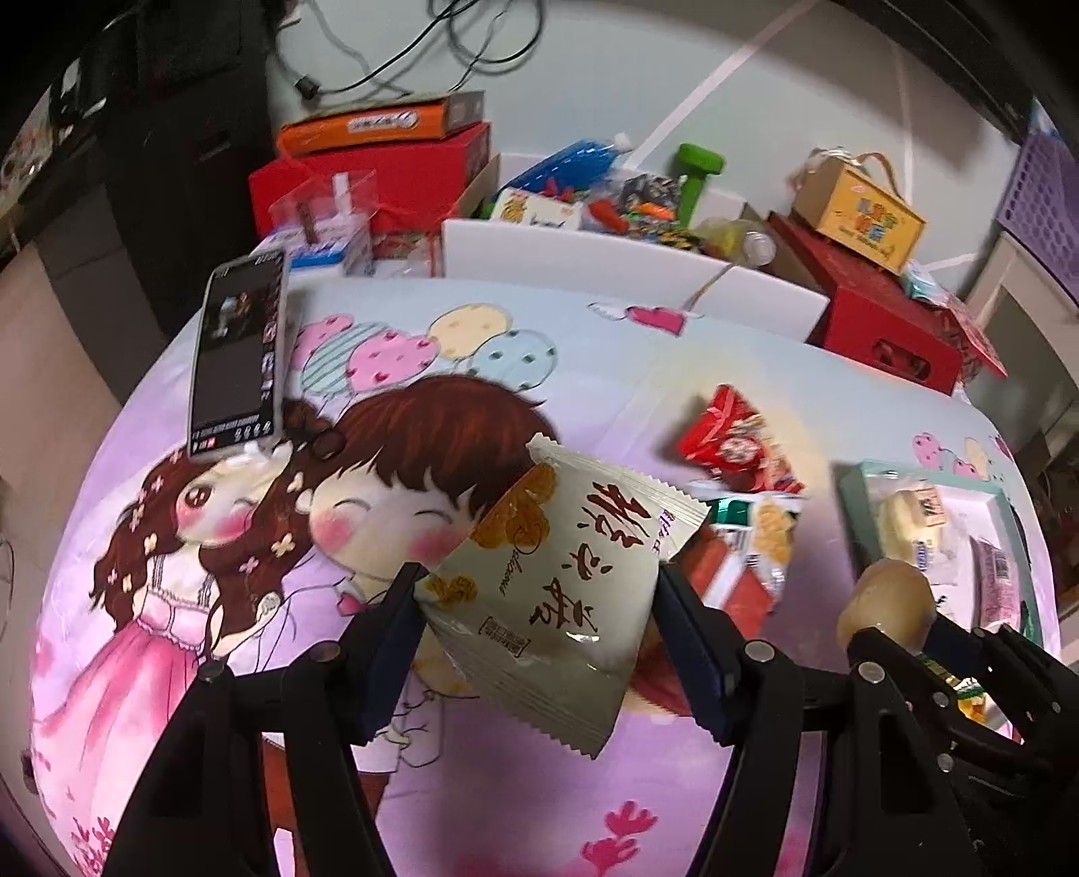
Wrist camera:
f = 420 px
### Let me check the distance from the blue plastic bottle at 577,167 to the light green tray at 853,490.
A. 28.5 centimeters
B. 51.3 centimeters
B

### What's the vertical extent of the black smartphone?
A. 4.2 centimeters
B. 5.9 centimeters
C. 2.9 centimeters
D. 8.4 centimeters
B

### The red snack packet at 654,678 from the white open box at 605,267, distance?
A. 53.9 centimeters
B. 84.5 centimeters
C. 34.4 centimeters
C

